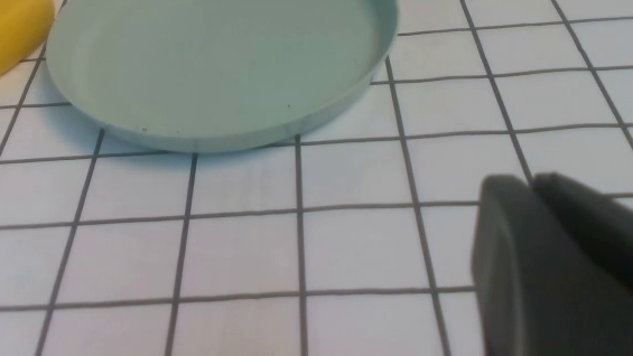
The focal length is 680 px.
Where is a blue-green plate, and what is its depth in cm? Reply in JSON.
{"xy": [224, 43], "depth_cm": 38.3}
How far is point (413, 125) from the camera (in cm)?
32.4
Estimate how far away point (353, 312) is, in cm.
25.1
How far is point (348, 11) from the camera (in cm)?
39.2
